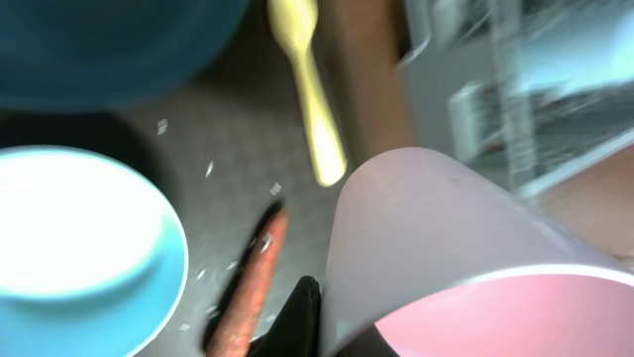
Depth to pixel (198, 120), please.
A. 0.157 meters
B. 0.222 meters
B
For pixel (91, 132) and pixel (602, 28), which is farther from the camera?
A. pixel (91, 132)
B. pixel (602, 28)
B
How far does the camera sit from pixel (186, 294)?
A. 0.229 meters
B. 0.441 meters
A
Can you tell how far pixel (382, 120) is from the camera?
A. 0.292 meters
B. 0.497 meters
A
What distance separates pixel (445, 102) from the camera?
A. 0.167 meters
B. 0.259 meters
B
